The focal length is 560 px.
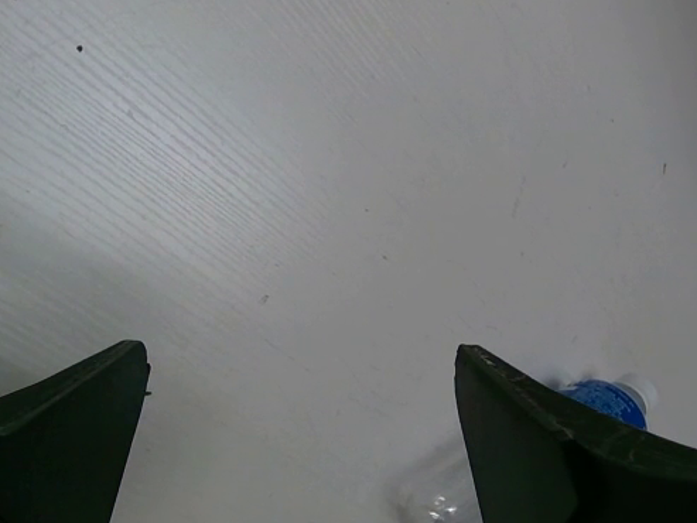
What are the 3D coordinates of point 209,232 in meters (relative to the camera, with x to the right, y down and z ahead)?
(-0.061, -0.013, 0.240)

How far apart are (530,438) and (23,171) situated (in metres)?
0.192

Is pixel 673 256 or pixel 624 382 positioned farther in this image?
pixel 673 256

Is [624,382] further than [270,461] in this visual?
Yes

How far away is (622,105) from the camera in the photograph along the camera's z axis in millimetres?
431

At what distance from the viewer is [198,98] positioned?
0.235 m

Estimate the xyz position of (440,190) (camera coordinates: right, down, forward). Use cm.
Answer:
(5.2, -4.0, 32.2)

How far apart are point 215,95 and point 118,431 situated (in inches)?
6.27

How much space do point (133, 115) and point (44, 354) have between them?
0.326 feet

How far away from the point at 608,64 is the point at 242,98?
0.977 feet

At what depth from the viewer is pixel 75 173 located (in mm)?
207

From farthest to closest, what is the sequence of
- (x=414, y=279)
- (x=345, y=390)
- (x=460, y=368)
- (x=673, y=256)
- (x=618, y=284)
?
(x=673, y=256) > (x=618, y=284) > (x=414, y=279) > (x=345, y=390) > (x=460, y=368)

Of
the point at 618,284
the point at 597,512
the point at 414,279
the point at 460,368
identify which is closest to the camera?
the point at 597,512

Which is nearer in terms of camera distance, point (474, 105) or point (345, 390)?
point (345, 390)

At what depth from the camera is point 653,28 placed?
1.479 feet

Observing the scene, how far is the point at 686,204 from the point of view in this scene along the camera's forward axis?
19.81 inches

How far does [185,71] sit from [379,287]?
143 millimetres

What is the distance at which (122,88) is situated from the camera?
0.710ft

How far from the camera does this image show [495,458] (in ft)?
0.370

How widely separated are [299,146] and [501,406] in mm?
185

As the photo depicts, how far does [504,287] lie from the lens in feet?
1.182

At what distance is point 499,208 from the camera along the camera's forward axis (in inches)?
13.92

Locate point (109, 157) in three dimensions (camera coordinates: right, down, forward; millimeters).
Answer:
(-94, -41, 215)
